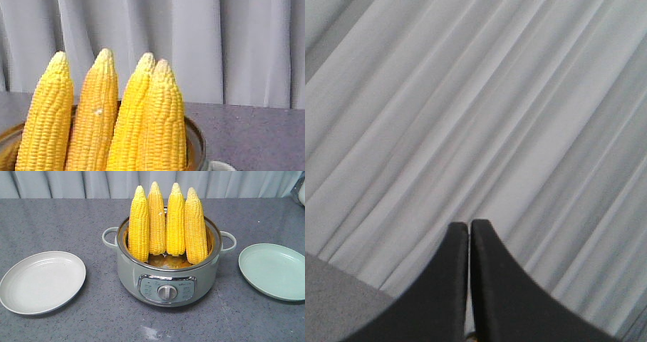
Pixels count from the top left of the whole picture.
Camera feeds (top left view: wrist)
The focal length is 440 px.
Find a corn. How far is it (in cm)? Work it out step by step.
Pixel: (99, 132)
Opposite edges: (73, 122), (113, 130)
Apparent span = √((113 − 73)² + (130 − 122)²) = 41 px
Actual span ≈ 4.5 cm
Depth = focal length × actual span ÷ apparent span = 440 × 4.5 ÷ 41 = 48.3 cm
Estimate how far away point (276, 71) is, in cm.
78.4
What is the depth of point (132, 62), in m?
0.844
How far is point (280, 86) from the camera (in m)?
0.797
